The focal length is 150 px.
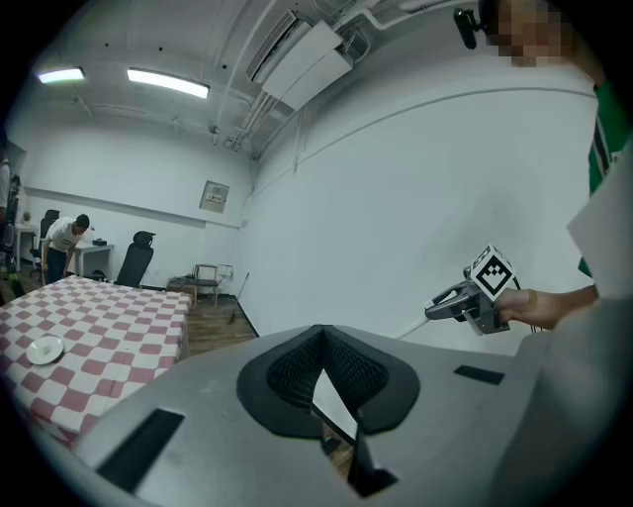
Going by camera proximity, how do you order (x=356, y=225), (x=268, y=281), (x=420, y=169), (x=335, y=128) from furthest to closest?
(x=268, y=281), (x=335, y=128), (x=356, y=225), (x=420, y=169)

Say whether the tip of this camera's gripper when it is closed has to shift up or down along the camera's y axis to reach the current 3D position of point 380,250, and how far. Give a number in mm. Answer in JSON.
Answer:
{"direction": "up", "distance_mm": 68}

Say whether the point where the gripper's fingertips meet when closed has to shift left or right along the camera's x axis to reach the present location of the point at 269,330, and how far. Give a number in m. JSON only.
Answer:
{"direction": "left", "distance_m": 0.542}

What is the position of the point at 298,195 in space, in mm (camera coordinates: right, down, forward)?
(-211, -560, 1395)

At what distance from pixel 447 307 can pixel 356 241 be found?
62.9 centimetres

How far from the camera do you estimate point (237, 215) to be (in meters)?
2.692

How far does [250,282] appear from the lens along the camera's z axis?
6.651 ft

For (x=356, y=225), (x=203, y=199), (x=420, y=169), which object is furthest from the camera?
(x=203, y=199)

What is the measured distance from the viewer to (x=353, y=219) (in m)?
0.873

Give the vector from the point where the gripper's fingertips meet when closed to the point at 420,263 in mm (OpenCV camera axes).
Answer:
(423, -7, 458)

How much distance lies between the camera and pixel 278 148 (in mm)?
2135

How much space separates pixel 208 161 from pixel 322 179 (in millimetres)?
2609

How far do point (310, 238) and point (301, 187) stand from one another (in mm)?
572

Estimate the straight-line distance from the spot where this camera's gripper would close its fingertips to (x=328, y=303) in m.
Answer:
0.852

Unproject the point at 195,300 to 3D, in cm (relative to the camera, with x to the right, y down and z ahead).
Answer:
(-205.5, 78.6, 199.2)

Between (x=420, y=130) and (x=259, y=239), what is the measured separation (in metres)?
2.028

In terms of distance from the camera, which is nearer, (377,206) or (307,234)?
(377,206)

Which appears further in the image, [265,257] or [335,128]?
[265,257]

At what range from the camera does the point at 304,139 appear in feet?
5.062

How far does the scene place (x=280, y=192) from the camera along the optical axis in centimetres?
172.5

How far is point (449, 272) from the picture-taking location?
478 millimetres

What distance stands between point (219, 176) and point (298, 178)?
2.037 metres

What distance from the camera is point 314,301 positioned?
1020 mm

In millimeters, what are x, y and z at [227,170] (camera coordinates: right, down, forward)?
(-1797, -1610, 2444)

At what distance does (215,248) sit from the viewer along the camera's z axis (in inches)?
98.40

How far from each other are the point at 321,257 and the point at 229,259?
8.044 ft

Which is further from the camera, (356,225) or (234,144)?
(234,144)
